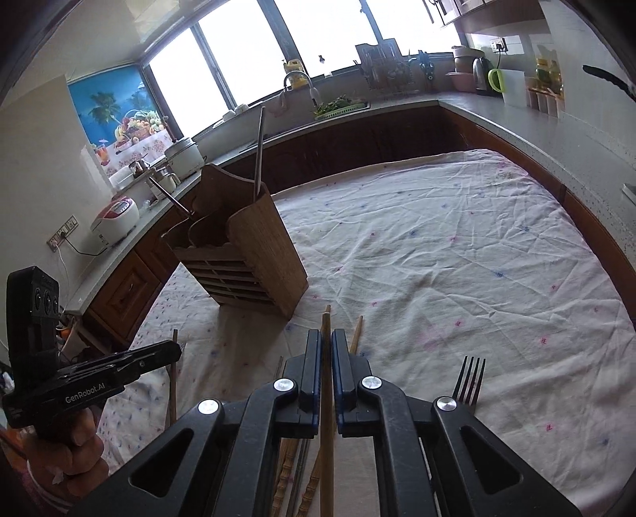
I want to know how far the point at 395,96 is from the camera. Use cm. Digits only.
114.9
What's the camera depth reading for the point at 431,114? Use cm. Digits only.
91.0
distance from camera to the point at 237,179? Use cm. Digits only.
23.8
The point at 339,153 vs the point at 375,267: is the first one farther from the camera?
yep
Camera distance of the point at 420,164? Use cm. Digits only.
45.5
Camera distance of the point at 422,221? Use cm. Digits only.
32.7
